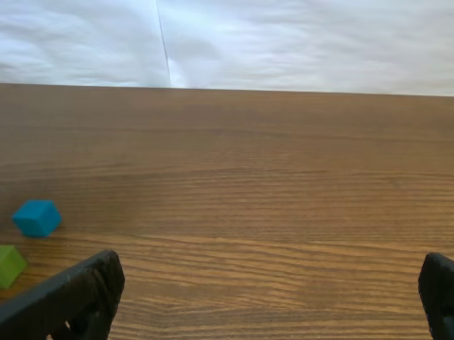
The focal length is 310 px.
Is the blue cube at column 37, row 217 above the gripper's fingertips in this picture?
yes
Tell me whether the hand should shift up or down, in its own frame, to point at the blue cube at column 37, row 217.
down
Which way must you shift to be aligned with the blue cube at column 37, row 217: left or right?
left
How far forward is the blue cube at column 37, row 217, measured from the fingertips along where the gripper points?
roughly 6.6 in
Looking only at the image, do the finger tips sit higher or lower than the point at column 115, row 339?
higher
